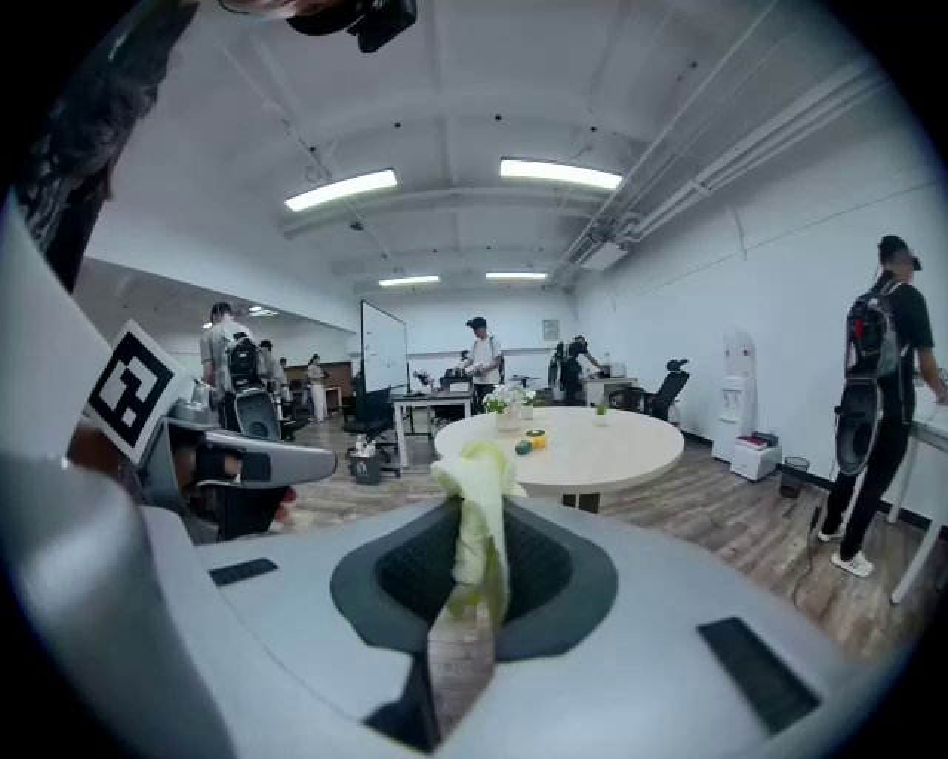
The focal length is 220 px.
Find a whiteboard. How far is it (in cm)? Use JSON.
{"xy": [382, 332], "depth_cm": 250.9}
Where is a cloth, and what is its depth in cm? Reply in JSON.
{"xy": [479, 475], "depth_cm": 9.9}
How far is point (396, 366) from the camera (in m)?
2.91
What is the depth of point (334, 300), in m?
4.59
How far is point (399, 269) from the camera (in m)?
4.77
